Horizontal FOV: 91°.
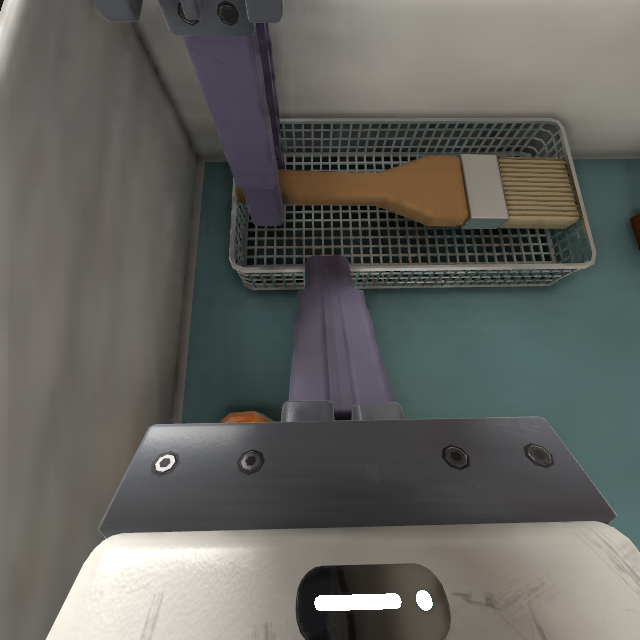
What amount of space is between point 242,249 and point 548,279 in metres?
0.186

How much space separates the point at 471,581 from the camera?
0.041 m

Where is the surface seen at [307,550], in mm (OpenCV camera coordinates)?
(-2, 33, 44)

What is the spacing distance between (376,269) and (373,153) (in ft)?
0.332

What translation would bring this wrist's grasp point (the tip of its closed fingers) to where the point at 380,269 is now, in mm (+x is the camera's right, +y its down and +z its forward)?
(29, 0, 1)

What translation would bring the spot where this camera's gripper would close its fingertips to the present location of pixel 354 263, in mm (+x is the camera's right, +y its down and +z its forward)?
(18, -10, 34)

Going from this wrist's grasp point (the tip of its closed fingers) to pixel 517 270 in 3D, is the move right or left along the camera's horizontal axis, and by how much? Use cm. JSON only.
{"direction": "right", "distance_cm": 10.7}

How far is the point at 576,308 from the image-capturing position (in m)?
0.194

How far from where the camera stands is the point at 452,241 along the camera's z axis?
0.672ft

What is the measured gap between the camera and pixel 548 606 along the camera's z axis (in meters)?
0.039

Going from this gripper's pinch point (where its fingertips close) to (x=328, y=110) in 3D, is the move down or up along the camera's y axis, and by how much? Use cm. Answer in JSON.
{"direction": "up", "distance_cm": 9.8}

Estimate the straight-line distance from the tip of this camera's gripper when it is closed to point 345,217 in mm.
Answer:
61

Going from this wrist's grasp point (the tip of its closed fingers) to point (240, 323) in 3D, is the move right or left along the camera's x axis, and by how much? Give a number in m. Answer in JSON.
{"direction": "left", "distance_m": 0.051}

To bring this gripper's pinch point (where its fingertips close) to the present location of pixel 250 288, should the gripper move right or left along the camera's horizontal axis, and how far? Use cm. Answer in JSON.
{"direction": "left", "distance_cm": 4.6}

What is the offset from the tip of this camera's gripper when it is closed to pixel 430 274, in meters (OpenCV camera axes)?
(0.059, 0.001, 0.012)

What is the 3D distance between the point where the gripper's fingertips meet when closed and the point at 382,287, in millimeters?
45

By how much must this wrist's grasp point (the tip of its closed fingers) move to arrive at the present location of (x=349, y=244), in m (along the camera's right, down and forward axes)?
(0.016, -0.022, 0.037)

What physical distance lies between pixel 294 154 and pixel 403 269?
117 millimetres

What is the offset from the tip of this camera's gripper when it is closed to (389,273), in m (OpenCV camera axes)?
(0.035, 0.001, 0.008)

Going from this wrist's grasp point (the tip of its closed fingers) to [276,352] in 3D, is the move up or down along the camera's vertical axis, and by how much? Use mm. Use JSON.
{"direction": "down", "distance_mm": 45}
